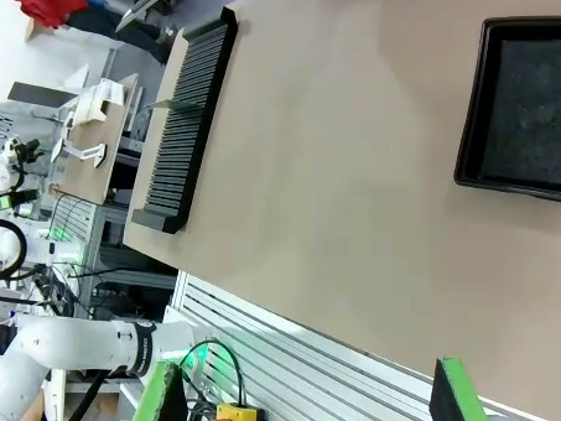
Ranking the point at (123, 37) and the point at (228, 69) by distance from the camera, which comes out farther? The point at (123, 37)
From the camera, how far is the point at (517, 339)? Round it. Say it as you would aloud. Thirty-six centimetres
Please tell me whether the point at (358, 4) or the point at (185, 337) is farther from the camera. The point at (185, 337)
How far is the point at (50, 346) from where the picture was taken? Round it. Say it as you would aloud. Seventy-six centimetres
